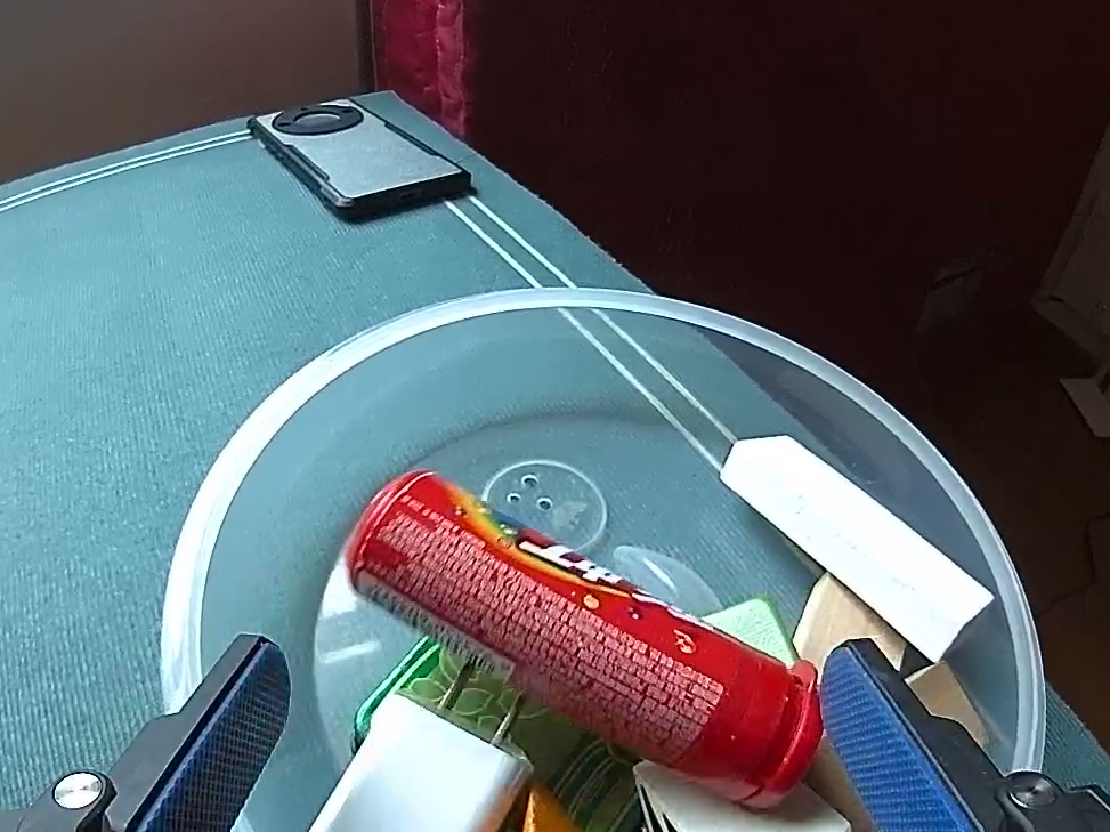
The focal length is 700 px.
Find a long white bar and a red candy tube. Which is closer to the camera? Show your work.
Long white bar: at (845, 544), depth ~ 18.5 cm
Red candy tube: at (582, 639), depth ~ 12.0 cm
Comparison: 12.0 < 18.5
Closer to the camera: red candy tube
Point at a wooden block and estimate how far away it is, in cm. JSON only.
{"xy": [845, 618], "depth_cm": 17.8}
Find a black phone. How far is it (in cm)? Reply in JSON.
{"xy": [363, 162], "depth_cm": 34.9}
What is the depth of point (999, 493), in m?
1.234
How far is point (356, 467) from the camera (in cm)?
20.3
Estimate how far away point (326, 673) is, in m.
0.167
